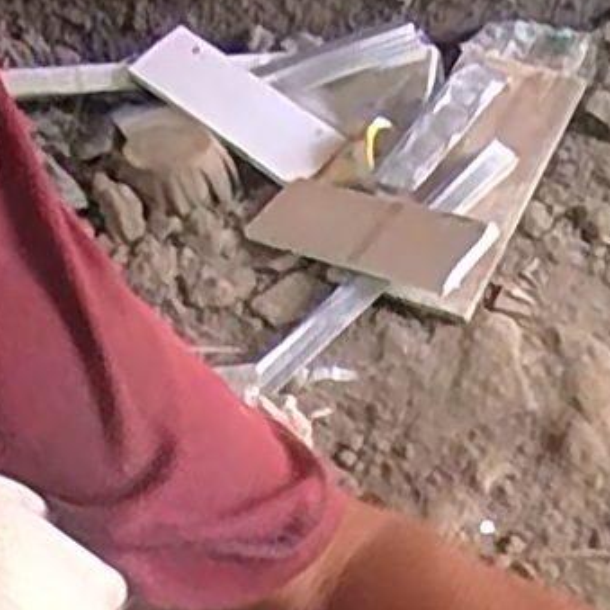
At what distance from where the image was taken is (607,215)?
0.986 metres

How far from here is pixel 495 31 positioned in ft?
3.792

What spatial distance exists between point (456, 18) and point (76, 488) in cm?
99.8

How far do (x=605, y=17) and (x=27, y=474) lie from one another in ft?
3.508

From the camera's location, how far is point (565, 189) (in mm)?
1007

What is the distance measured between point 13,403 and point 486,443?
582mm

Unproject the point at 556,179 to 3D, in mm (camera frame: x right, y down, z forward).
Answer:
(227, -113, 1016)

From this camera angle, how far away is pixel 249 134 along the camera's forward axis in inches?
40.85

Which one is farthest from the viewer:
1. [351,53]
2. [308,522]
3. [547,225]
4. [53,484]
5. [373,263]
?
[351,53]

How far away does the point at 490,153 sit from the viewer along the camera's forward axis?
0.969 meters

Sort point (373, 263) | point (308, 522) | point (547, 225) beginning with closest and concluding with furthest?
point (308, 522) → point (373, 263) → point (547, 225)

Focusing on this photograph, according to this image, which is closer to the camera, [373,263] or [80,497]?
[80,497]

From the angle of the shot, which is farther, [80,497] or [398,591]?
[398,591]

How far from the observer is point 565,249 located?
3.091ft

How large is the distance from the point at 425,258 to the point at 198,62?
0.363 metres

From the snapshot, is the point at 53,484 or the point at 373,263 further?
the point at 373,263

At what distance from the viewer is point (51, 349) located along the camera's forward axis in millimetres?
241

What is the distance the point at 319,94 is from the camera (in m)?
1.075

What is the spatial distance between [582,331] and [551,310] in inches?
1.29

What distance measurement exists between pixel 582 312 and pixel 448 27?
0.419 m

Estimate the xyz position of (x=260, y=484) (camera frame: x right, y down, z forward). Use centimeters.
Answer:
(-1.1, 4.3, 27.3)

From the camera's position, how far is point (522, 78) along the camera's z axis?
1070mm

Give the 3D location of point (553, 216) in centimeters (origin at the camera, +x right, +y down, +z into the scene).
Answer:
(21.4, -7.6, 97.3)
